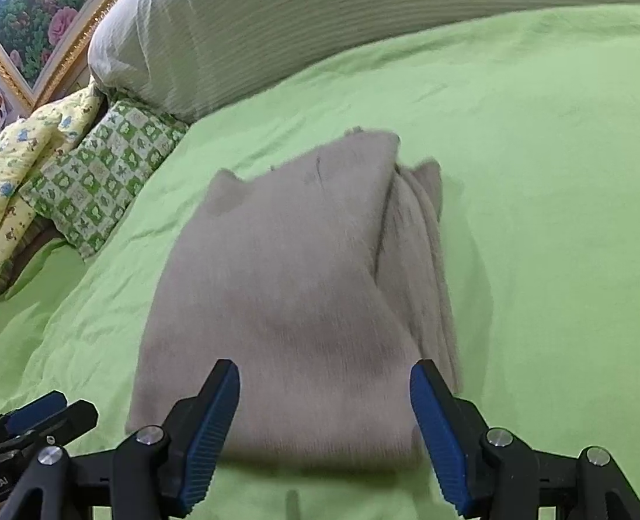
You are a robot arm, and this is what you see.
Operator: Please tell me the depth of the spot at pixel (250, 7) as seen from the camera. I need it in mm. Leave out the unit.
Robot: 461
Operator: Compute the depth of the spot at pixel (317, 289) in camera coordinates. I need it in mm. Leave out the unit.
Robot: 179
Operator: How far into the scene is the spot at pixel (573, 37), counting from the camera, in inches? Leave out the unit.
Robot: 12.0
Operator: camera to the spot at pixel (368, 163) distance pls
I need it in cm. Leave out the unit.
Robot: 23.9
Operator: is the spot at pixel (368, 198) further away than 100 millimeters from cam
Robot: Yep
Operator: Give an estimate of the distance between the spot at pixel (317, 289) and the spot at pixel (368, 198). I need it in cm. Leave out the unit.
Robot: 6.4
